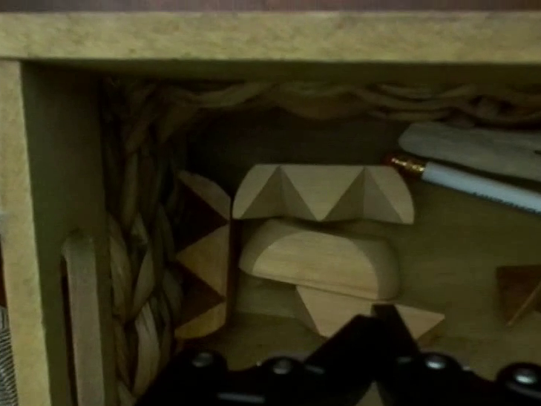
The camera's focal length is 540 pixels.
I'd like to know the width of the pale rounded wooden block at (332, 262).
about 2.3 centimetres
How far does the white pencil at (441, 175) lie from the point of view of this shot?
about 21.9 centimetres
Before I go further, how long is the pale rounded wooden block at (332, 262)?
about 6.7 centimetres
